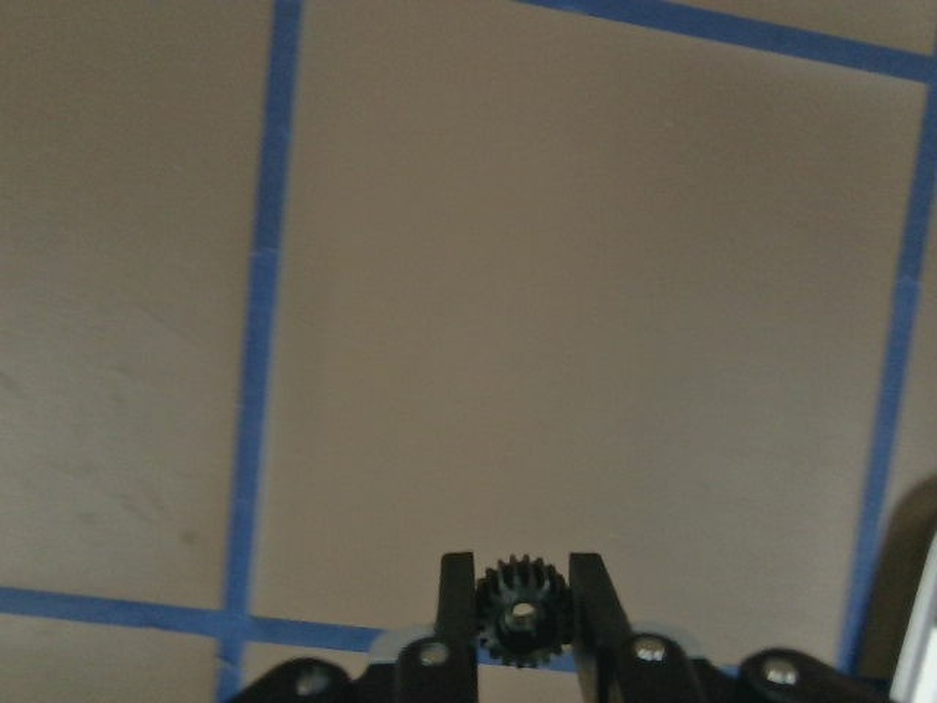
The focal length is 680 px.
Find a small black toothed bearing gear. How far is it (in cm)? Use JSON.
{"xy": [521, 596], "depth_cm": 13.3}
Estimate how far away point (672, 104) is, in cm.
24.6
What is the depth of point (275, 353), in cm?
24.4
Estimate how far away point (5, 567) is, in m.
0.245
